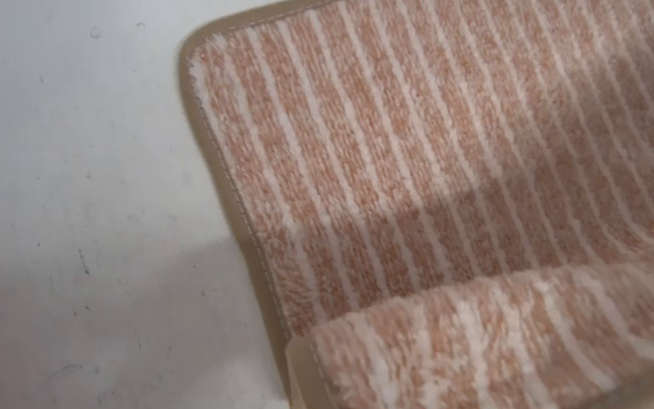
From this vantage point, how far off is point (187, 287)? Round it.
6 inches.
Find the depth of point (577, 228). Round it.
8 inches.
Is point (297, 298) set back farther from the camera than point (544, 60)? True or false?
False.
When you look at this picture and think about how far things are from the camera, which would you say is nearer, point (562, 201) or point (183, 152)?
Point (183, 152).
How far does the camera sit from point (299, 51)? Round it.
7 inches.
